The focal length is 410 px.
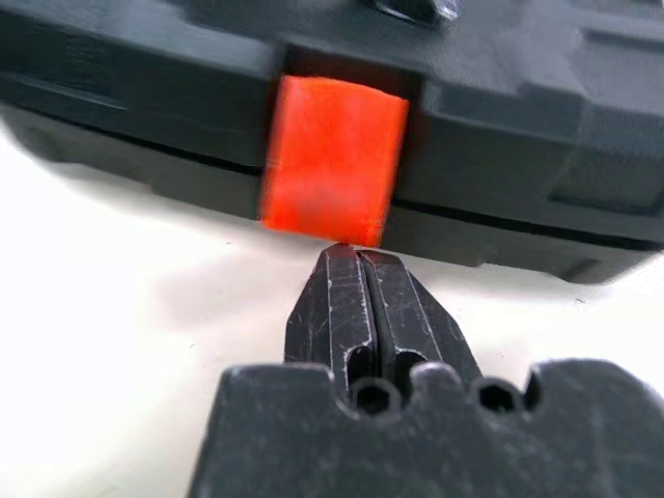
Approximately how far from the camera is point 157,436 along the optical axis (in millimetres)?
95

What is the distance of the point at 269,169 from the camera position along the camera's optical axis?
0.104 meters

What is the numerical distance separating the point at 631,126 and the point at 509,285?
55 millimetres

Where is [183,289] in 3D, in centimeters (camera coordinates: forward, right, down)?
(11.8, -4.2, 1.2)

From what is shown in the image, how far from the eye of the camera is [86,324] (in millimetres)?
108

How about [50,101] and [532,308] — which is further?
[532,308]

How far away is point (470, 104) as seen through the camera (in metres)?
0.089

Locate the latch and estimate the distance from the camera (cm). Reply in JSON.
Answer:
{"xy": [334, 162], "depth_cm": 9.2}

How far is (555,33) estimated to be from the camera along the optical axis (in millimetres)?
116

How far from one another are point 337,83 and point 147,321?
0.079 m

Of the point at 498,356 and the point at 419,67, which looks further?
the point at 498,356

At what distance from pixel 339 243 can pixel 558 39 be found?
0.085m

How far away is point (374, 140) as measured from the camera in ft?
0.296

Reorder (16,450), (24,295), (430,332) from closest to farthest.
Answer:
1. (430,332)
2. (16,450)
3. (24,295)

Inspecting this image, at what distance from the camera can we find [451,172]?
9.6 cm

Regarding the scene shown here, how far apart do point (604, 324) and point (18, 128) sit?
0.613ft

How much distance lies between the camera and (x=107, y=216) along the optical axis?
129mm

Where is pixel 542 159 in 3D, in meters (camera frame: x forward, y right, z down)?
(0.093, 0.049, -0.020)
